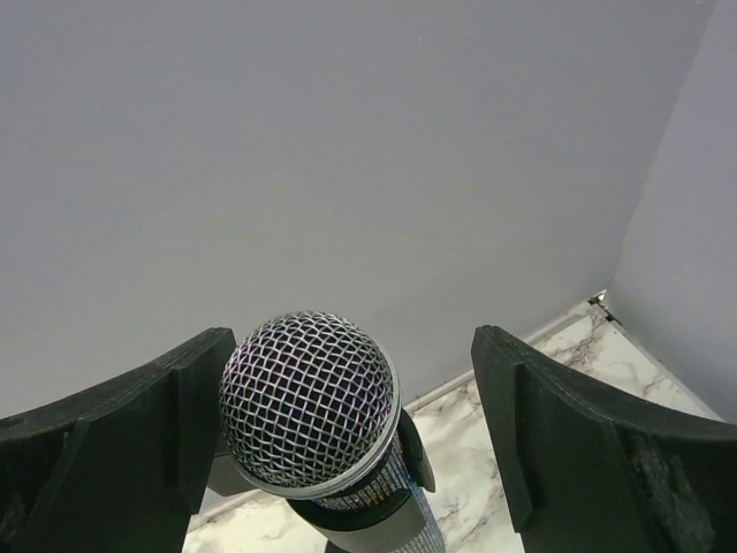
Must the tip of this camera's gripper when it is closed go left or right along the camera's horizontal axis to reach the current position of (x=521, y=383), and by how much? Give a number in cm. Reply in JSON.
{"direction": "right", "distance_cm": 4.1}

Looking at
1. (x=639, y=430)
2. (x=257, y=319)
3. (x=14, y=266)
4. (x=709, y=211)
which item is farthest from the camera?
(x=709, y=211)

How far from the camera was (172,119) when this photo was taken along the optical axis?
218 millimetres

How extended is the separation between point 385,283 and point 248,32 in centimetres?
21.3

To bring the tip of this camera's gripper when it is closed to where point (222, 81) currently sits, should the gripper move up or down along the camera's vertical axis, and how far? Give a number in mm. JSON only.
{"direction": "up", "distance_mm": 115}

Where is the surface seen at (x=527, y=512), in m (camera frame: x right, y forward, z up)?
(0.036, 0.102, -0.053)

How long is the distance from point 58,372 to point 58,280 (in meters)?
0.075

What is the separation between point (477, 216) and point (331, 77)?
0.579 feet

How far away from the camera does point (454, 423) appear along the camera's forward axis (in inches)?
19.25

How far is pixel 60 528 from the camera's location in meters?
0.067

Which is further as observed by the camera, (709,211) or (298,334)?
(709,211)

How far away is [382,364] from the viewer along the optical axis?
0.124m

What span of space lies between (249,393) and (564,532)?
7.5 centimetres

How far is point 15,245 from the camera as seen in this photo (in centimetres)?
22.3

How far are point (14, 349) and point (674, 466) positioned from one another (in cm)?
32.0

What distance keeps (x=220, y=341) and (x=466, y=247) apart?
0.287m

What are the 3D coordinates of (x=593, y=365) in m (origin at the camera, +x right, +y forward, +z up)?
(0.248, 0.503, -0.097)

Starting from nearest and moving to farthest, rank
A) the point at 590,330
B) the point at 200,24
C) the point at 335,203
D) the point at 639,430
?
the point at 639,430, the point at 200,24, the point at 335,203, the point at 590,330

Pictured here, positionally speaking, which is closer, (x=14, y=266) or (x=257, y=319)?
(x=14, y=266)

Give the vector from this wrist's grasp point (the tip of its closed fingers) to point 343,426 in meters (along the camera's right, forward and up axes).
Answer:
(-0.001, -0.039, -0.016)

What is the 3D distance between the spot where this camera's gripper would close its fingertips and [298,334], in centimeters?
3.4

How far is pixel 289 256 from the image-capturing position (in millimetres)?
307

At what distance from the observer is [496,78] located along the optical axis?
0.940 ft

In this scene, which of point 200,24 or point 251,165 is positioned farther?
point 251,165

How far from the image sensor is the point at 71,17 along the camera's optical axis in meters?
0.177

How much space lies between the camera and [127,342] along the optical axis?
292mm

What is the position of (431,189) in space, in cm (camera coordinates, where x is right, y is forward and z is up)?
(4.3, 32.5, 6.4)
